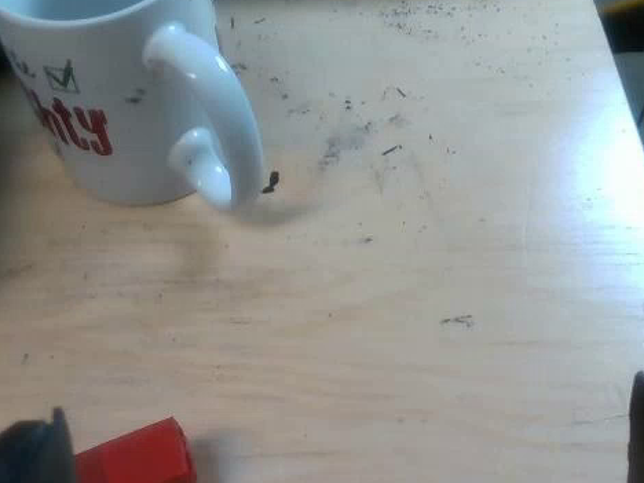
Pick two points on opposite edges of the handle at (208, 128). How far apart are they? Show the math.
True size ≈ 7.1 cm
Opposite edges: (185, 31), (228, 209)
Apparent size = √((228 - 185)² + (209 - 31)²) = 183 px
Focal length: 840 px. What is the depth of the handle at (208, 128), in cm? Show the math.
Distance = focal length × true size / apparent size = 840 × 7.1 / 183 = 32.6 cm
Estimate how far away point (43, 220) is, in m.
0.361
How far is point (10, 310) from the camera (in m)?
0.336
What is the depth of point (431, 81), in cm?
39.9
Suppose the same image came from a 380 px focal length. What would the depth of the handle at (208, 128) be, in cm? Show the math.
Distance = focal length × true size / apparent size = 380 × 7.1 / 183 = 14.7 cm
